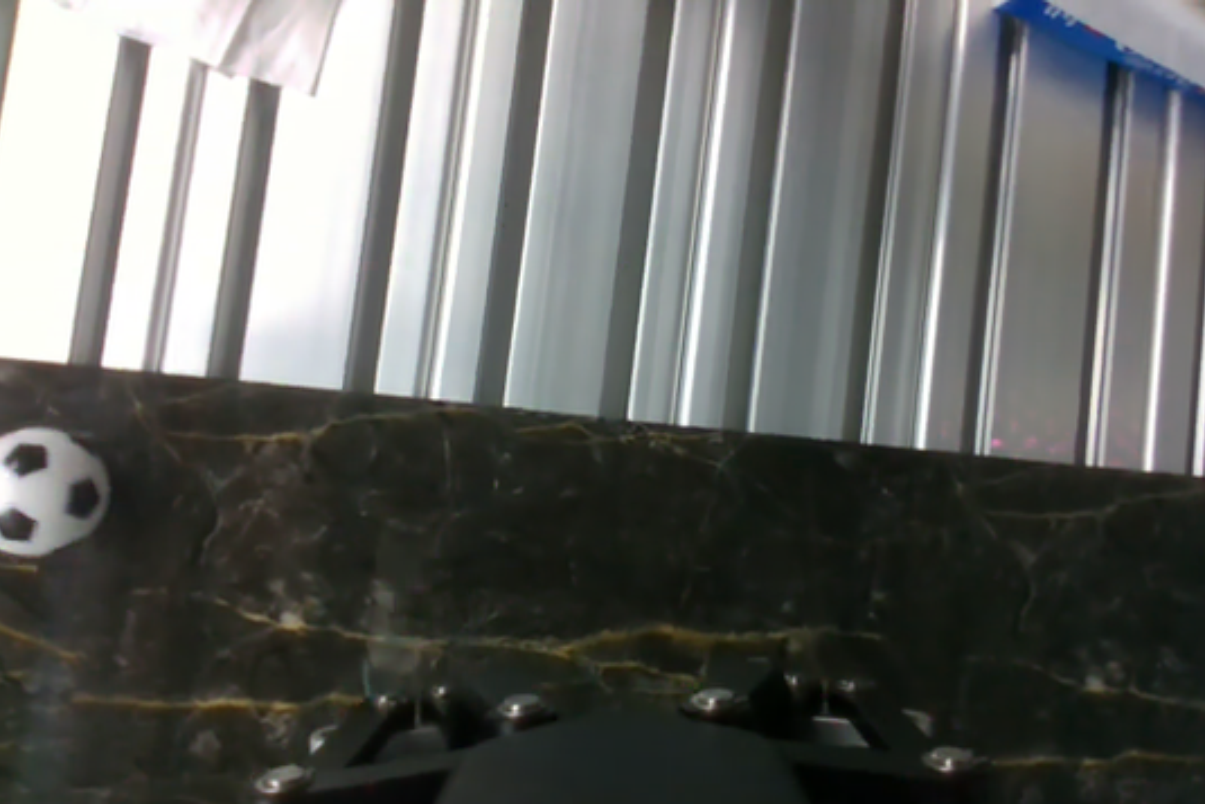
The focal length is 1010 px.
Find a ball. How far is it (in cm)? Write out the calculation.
Location: (34, 489)
Edges: (6, 435), (61, 546)
Size in pixels = sqrt((61 - 6)^2 + (546 - 435)^2) = 124 px
Actual size ≈ 3.3 cm
Distance from the camera = focal length * actual size / size in pixels = 1010 * 3.3 / 124 = 26.9 cm
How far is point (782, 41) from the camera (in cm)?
33.9
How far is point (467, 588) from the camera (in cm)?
31.4
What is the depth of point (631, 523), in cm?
32.1
